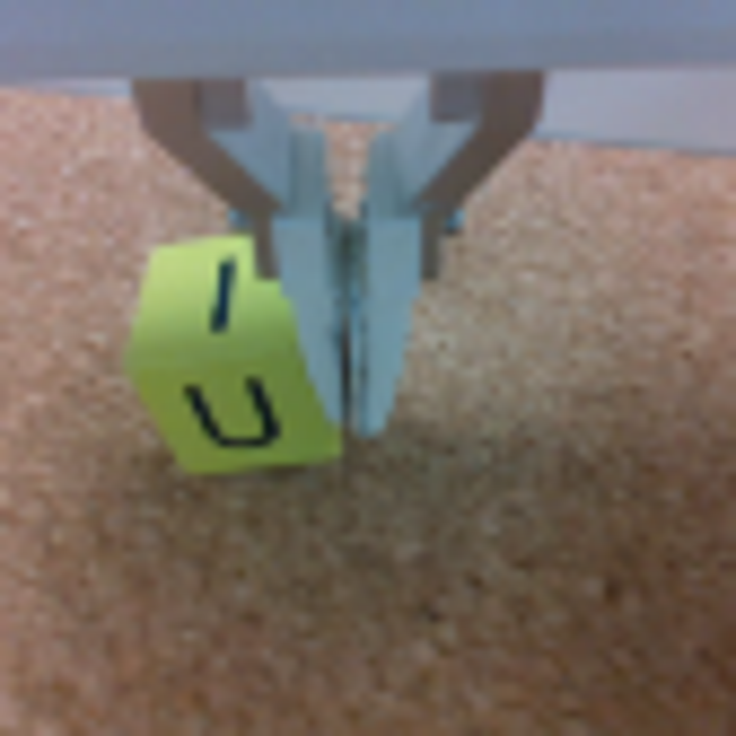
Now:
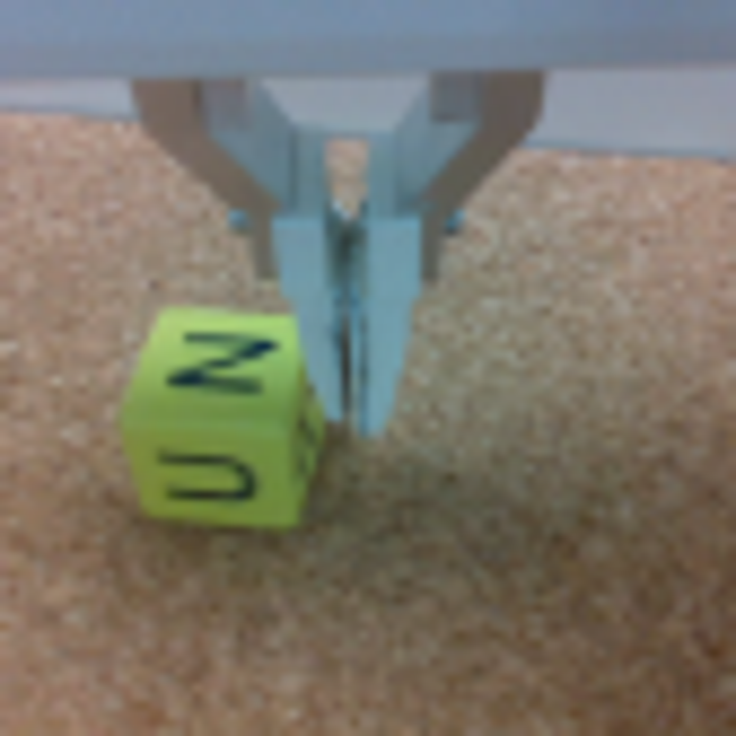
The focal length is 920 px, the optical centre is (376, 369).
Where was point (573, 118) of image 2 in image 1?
out of view
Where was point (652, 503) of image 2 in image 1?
out of view
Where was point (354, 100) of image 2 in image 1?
out of view
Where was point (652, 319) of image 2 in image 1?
out of view
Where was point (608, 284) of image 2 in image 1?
out of view
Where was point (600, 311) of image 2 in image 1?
out of view
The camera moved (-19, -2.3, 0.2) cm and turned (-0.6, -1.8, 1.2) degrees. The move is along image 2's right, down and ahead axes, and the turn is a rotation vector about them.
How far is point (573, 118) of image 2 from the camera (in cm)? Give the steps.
In image 1: out of view, so can't triangulate
Estimated depth ≈ 28.8 cm
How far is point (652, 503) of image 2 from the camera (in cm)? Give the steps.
In image 1: out of view, so can't triangulate
Estimated depth ≈ 20.6 cm
